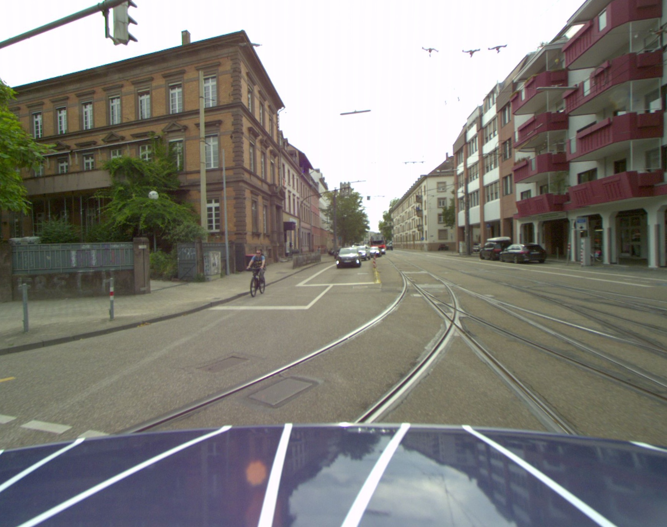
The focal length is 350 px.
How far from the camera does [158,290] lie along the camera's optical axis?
1314cm

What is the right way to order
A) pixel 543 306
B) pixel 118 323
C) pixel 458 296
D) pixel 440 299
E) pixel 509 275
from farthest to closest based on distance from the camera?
pixel 509 275, pixel 458 296, pixel 440 299, pixel 543 306, pixel 118 323

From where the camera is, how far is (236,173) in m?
22.0

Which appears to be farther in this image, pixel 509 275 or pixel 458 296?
pixel 509 275

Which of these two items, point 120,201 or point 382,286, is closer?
point 382,286

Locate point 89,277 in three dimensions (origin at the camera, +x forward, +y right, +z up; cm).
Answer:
(1029, -796, -46)

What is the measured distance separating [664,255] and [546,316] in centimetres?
1487

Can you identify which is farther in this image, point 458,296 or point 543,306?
point 458,296

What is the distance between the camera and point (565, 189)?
2547 cm

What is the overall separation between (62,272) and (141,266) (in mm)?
2319

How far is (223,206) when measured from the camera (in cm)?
2232

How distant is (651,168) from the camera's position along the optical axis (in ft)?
59.9

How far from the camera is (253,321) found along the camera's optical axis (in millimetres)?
8229

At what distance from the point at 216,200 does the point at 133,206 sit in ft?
19.0

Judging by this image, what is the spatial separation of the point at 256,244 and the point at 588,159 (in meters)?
20.9

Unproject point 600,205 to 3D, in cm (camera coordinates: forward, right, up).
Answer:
(2066, 1410, 318)

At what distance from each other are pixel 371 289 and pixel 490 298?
4.39 metres

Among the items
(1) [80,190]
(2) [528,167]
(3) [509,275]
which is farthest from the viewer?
(2) [528,167]

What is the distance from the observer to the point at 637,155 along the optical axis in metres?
19.7

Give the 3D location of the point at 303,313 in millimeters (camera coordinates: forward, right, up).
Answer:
(9400, -907, -1357)

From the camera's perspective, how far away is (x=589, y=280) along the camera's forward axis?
53.4 feet

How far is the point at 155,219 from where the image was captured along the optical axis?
1794cm

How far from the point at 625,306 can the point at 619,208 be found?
1450 cm
